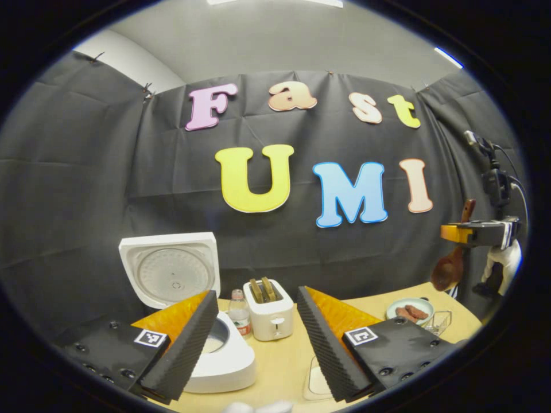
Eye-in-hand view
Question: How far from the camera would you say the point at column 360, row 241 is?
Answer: 31.8 inches

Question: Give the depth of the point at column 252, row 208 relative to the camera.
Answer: 32.4 inches

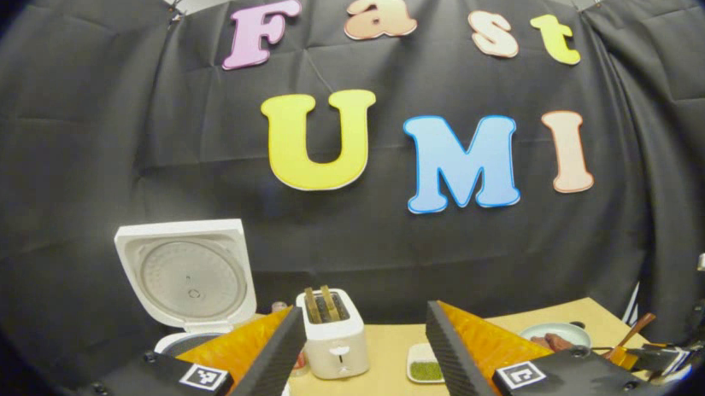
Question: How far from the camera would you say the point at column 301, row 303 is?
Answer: 25.5 inches

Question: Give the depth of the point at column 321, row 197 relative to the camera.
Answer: 33.0 inches

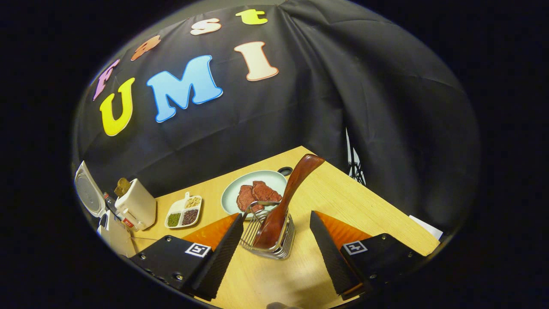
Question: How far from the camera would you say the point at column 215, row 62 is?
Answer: 18.2 inches

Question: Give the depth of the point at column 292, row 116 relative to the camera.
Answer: 26.1 inches

